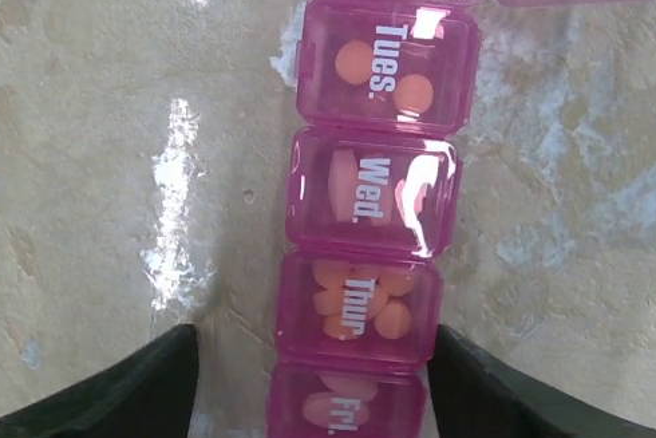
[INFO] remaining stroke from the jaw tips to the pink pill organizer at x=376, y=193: 11 millimetres
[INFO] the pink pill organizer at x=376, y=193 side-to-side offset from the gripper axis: 15 millimetres to the right
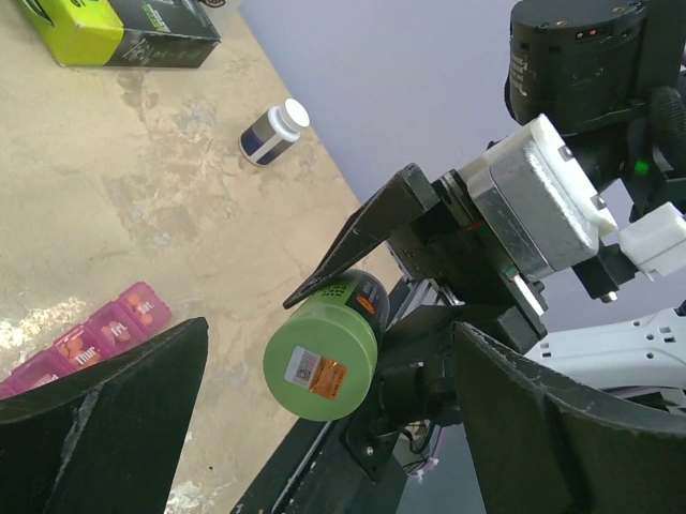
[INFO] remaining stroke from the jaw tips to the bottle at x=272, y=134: 370 millimetres
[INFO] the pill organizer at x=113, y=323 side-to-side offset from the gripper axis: 169 millimetres to the left
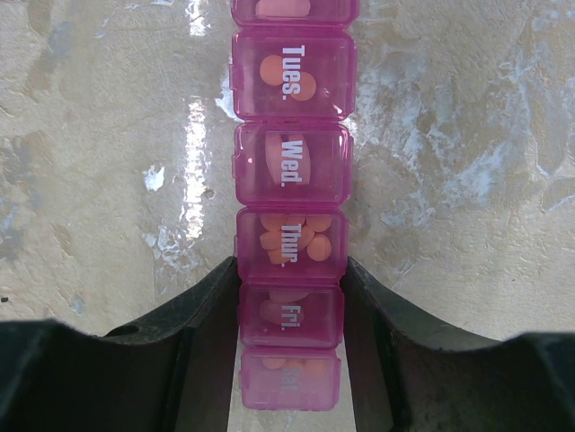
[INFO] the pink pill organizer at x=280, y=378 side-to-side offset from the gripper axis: 4 millimetres to the left
